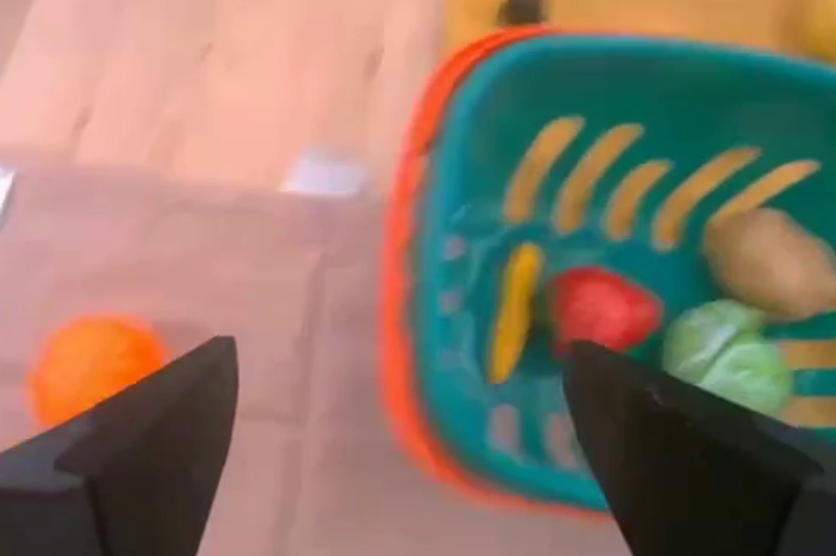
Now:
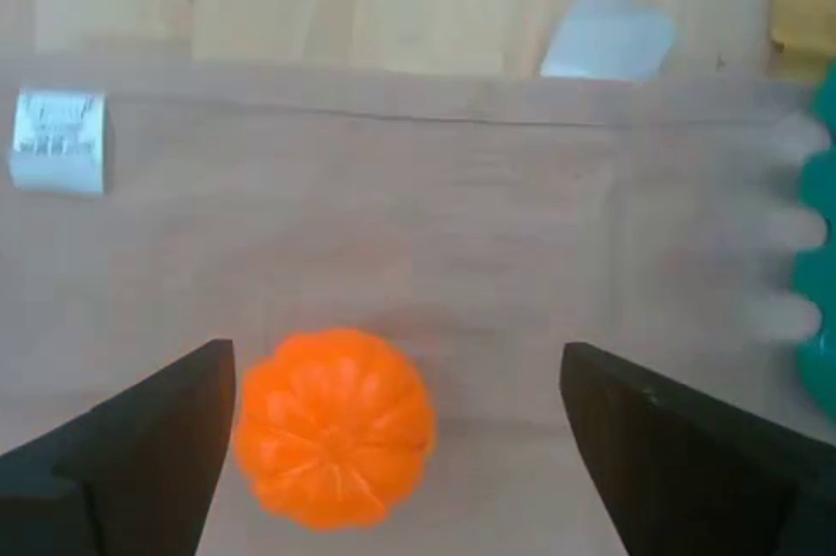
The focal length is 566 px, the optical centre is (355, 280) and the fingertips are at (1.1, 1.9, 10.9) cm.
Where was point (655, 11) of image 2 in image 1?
[355, 161]
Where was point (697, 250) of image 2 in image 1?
[366, 304]
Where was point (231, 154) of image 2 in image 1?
[84, 216]
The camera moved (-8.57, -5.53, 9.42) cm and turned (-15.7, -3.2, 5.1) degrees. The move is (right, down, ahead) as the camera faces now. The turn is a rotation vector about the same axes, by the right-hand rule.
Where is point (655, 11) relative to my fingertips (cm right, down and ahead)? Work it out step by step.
In image 1: (355, 161)
Lens distortion: small
Corrected for the turn = (355, 161) rotated by (15.7, 3.2, -5.1) degrees = (369, -17)
Parallax in x = 369 - 655 = -286 px
Pixels from centre = 369 - 355 = 14 px
Depth = (focal length · move right - pixels from centre · move ahead) / parallax = (566 · (-8.57) - 14 · 9.42) / (-286) = (-4850.62 - 131.88) / (-286) = -4982.5 / (-286) = 17.4 cm
Right of the camera ≈ 9.4 cm
Down from the camera ≈ -8.4 cm
From the fingertips = (right, down, depth) - fingertips = (9.4, -8.4, 17.4) - (1.1, 1.9, 10.9) = (8.3, -10.3, 6.5) cm
Between the fingers? no
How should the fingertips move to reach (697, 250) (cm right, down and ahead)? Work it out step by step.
In image 1: (366, 304)
Lens distortion: small
Corrected for the turn = (366, 304) rotated by (15.7, 3.2, -5.1) degrees = (394, 144)
Parallax in x = 394 - 697 = -303 px
Pixels from centre = 394 - 355 = 39 px
Depth = (focal length · move right - pixels from centre · move ahead) / parallax = (566 · (-8.57) - 39 · 9.42) / (-303) = (-4850.62 - 367.38) / (-303) = -5218 / (-303) = 17.2 cm
Right of the camera = (x - centre x) · depth / focal length = (697 - 355) · 17.2 / 566 = 10.4 cm
Down from the camera = (y - centre y) · depth / focal length = (250 - 280) · 17.2 / 566 = -0.9 cm
From the fingertips = (right, down, depth) - fingertips = (10.4, -0.9, 17.2) - (1.1, 1.9, 10.9) = (9.3, -2.8, 6.3) cm
Between the fingers? no
